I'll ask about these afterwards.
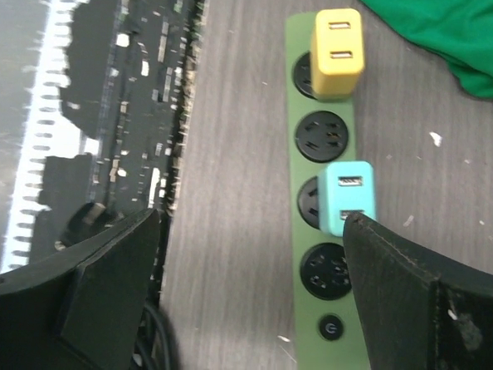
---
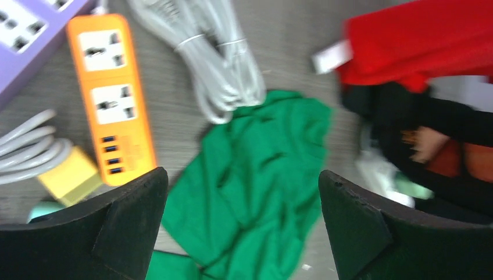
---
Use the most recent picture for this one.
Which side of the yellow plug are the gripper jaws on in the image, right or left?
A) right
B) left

A

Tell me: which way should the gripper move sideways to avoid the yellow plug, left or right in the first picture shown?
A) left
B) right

A

